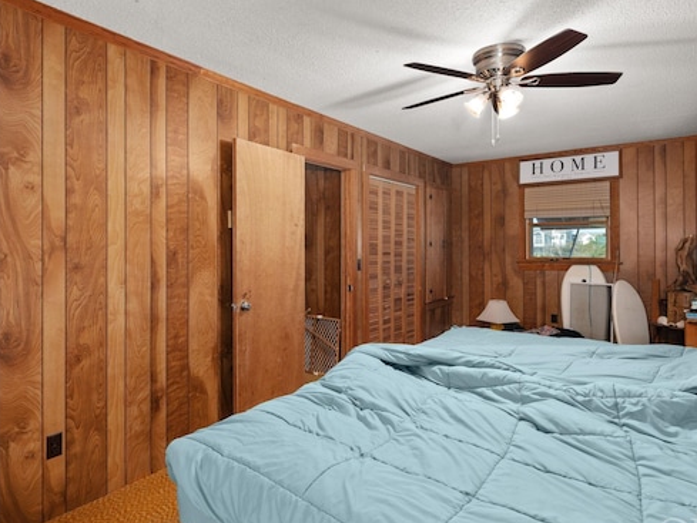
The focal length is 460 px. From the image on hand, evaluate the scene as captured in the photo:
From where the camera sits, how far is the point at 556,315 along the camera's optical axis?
517cm

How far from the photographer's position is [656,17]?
215 cm

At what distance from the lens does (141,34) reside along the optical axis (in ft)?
7.35

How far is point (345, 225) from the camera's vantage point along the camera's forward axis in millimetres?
4036

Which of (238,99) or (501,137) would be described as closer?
(238,99)

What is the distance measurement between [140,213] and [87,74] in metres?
0.73

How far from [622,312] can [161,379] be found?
3.87 m

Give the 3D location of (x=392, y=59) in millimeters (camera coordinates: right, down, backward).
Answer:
(245, -1145, -2562)

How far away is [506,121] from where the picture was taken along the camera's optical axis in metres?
3.91

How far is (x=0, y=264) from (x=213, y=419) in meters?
1.53

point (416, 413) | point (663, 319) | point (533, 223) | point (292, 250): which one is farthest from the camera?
point (533, 223)

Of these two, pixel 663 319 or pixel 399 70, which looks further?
pixel 663 319

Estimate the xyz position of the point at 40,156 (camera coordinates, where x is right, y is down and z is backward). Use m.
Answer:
(-1.42, -0.49, -2.01)

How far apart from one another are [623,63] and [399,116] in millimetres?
1537

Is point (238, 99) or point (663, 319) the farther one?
point (663, 319)

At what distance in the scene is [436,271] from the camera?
5405 mm

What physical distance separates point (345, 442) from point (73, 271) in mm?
1570

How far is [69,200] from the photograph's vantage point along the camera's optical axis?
213 centimetres

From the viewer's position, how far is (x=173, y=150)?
8.48 ft

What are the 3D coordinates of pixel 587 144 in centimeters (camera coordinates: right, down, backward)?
(241, -119, -474)

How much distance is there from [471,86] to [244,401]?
2.50 metres

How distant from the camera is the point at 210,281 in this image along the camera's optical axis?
281cm

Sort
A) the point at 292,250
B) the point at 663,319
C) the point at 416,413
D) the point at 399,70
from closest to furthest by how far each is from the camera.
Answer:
1. the point at 416,413
2. the point at 399,70
3. the point at 292,250
4. the point at 663,319
